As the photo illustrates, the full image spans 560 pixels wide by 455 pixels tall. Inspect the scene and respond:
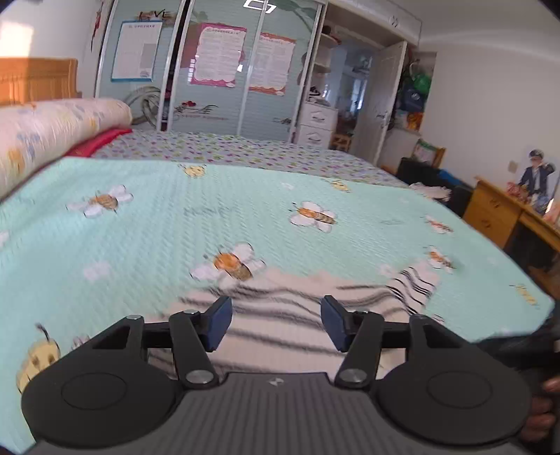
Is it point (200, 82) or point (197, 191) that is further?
point (200, 82)

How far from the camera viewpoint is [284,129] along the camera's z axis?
8.216ft

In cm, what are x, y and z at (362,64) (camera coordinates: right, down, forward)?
(116.5, -230.8, 276.5)

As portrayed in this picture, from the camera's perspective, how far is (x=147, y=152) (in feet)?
3.131

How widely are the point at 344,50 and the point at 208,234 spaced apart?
3.327 meters

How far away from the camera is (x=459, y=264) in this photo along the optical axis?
20.94 inches

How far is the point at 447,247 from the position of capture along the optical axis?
23.60 inches

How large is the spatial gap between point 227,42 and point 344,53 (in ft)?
5.340

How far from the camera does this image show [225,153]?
41.12 inches

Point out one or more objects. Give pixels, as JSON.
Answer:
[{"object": "long pillow roll", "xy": [46, 137]}]

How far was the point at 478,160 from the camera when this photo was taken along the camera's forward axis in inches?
66.07

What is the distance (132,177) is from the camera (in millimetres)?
680

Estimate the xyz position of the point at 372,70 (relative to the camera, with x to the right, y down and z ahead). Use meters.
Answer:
(1.186, -2.046, 2.544)

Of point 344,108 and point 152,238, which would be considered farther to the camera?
point 344,108

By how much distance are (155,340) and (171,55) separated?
8.410ft

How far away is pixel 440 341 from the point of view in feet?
0.233

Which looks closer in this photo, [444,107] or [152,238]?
[152,238]

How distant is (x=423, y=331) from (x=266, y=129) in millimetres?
2626
